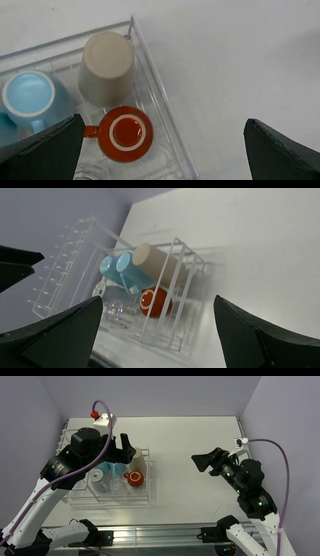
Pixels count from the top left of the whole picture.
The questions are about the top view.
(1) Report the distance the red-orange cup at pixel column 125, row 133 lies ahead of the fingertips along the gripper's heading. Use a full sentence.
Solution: In the pointing direction, the distance still to close between the jaws and the red-orange cup at pixel column 125, row 133 is 12.3 cm.
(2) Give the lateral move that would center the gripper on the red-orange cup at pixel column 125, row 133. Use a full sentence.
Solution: The lateral shift required before the jaws line up with the red-orange cup at pixel column 125, row 133 is 6.5 cm to the left.
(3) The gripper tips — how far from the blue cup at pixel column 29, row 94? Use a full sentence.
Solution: Distance from the claw tips to the blue cup at pixel column 29, row 94 is estimated at 24.5 cm.
